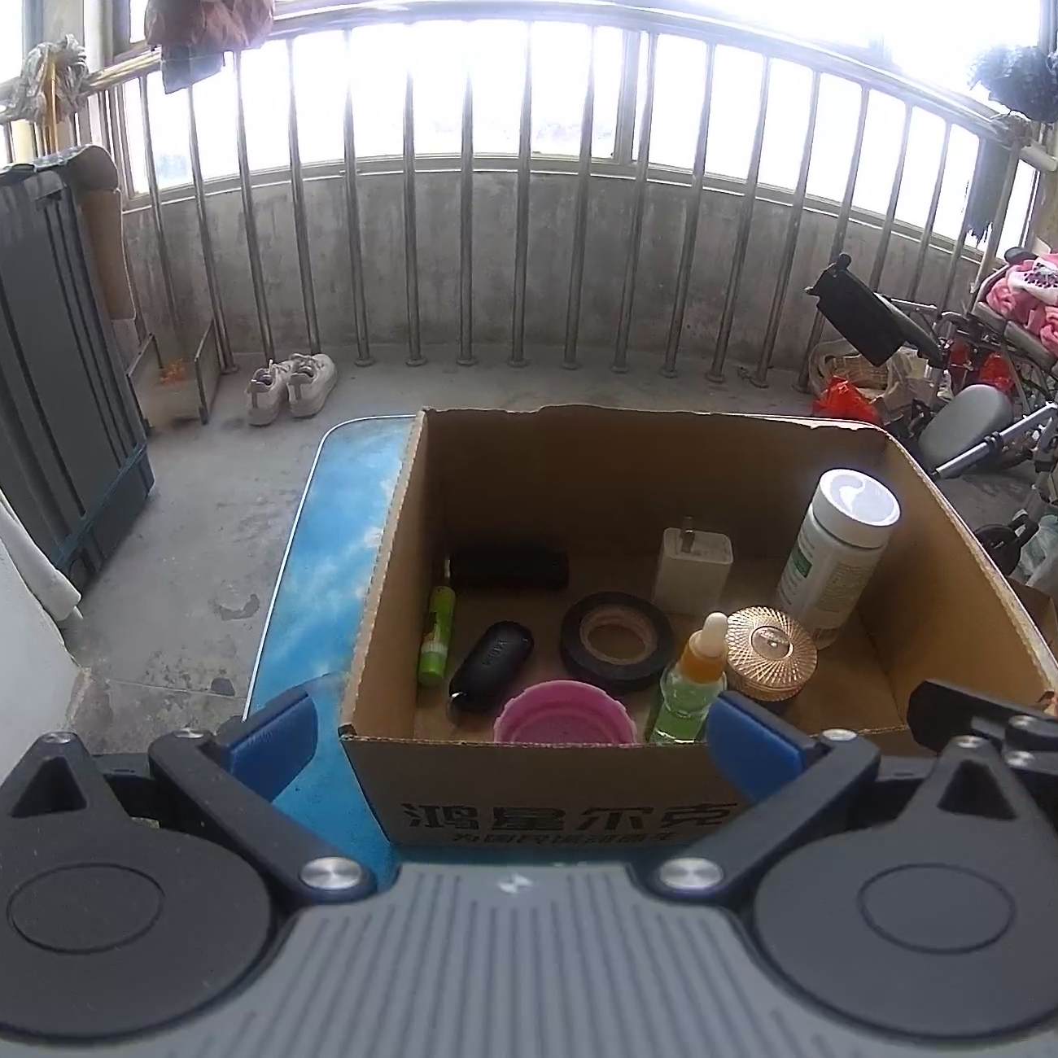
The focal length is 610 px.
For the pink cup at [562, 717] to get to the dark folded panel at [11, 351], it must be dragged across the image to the left.
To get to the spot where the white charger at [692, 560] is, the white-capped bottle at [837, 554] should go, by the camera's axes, 0.069 meters to the left, 0.003 meters down and 0.043 meters forward.
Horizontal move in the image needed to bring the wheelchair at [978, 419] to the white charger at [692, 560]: left.
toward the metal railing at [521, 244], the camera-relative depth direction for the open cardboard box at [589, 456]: farther
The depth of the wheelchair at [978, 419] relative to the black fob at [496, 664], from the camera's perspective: farther.
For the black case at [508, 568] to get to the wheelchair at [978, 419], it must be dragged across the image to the right.
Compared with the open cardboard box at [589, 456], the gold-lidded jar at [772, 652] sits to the right in the photo.
